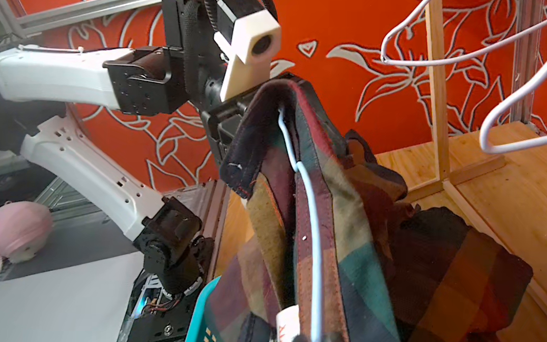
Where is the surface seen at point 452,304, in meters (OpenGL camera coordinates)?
(0.157, -0.108, -0.297)

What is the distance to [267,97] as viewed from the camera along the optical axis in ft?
0.695

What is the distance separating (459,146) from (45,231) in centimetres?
93.6

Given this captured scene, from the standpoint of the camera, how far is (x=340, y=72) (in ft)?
2.545

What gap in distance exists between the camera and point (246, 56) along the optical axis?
0.910ft

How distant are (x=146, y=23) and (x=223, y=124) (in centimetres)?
53.0

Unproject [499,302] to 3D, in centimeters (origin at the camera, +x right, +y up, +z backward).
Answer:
(21.4, -11.5, -31.5)

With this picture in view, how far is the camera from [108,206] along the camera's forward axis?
0.556 meters

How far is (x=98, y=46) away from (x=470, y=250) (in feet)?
2.514

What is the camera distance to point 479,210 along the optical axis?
1.938ft

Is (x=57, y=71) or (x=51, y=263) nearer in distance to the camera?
(x=57, y=71)

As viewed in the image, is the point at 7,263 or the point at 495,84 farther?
the point at 7,263

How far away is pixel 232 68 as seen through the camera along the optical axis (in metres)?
0.298

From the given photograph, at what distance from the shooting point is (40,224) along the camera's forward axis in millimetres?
840

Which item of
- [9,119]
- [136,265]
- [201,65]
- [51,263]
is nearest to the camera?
[201,65]

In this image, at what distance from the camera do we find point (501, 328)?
0.308 meters

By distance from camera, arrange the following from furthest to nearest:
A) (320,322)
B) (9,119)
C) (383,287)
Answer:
(9,119), (383,287), (320,322)

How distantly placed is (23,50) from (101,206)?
0.703 feet

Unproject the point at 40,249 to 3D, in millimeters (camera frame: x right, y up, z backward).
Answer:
(-508, -159, -871)

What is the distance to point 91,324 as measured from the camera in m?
0.641

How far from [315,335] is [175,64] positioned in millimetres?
351

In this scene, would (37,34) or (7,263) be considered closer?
(37,34)

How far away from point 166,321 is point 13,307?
13.28 inches
